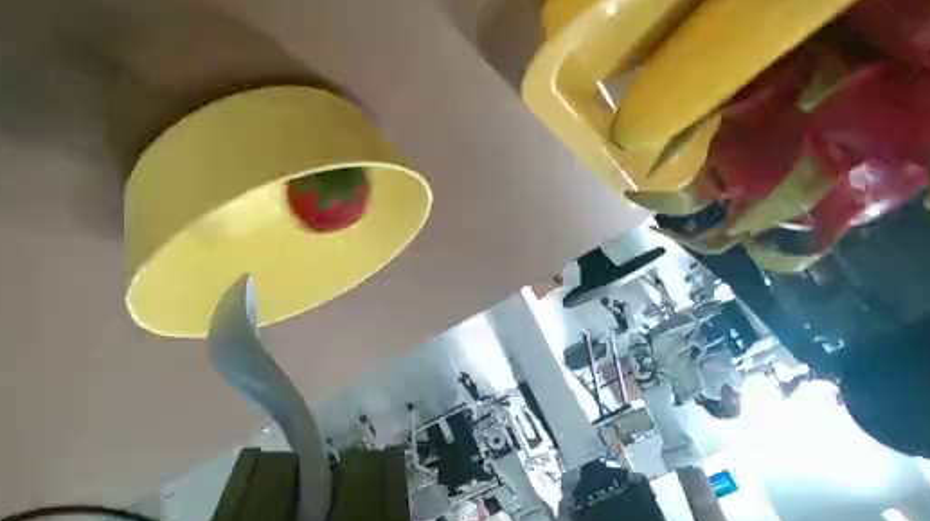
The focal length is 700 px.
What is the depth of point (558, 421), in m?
2.152
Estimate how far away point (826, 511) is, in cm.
549.9
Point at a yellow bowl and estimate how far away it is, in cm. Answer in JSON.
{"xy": [214, 175], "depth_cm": 21.3}
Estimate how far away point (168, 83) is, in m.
0.222
